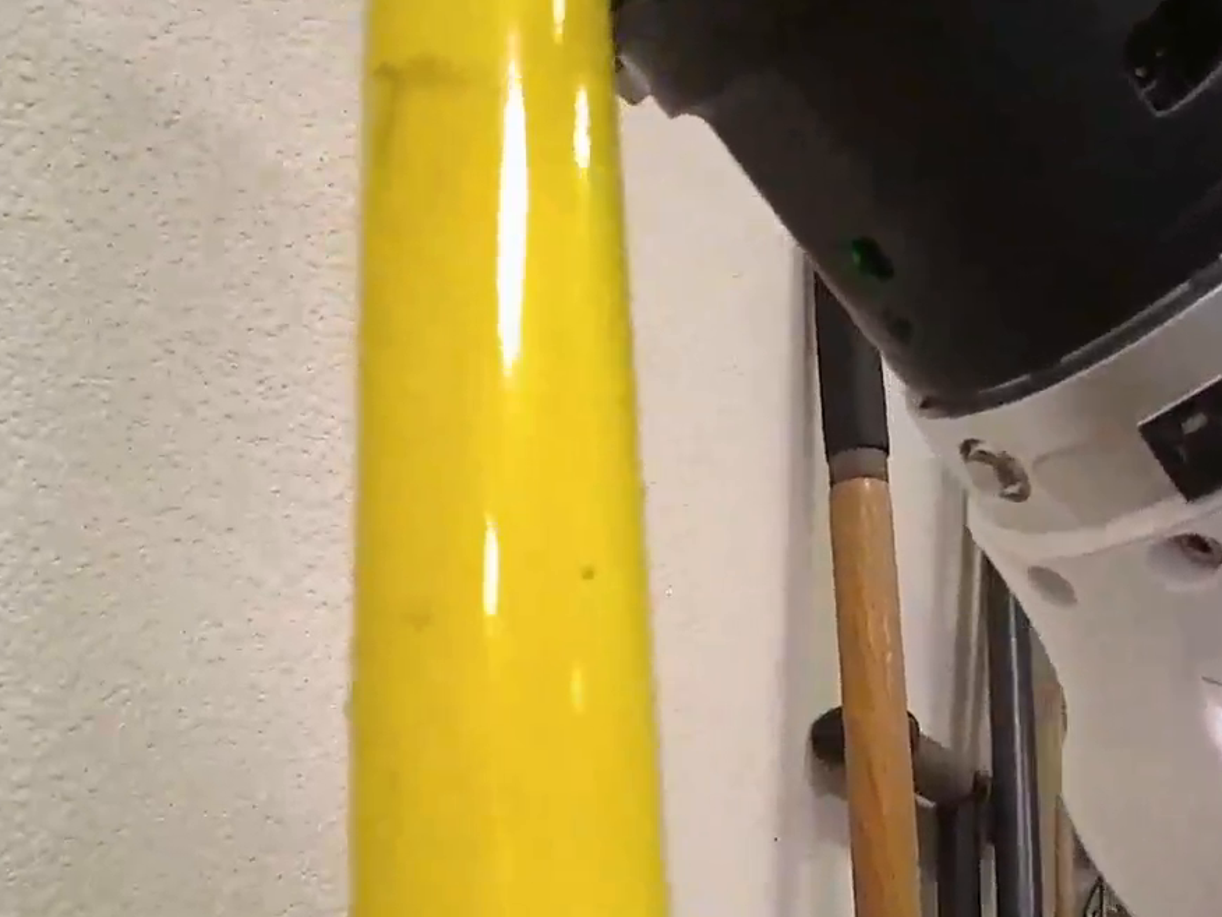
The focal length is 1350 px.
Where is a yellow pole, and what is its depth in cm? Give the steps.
Position in the image: (504, 727)
Opposite edges: (358, 507), (641, 492)
Size in the image = sqrt((641 - 358)**2 + (507 - 492)**2) = 283 px
Real size ~ 2.4 cm
Depth = focal length * real size / size in the image = 1350 * 2.4 / 283 = 11.4 cm
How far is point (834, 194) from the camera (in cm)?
18.5
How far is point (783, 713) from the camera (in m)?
0.741
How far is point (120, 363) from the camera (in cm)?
36.8
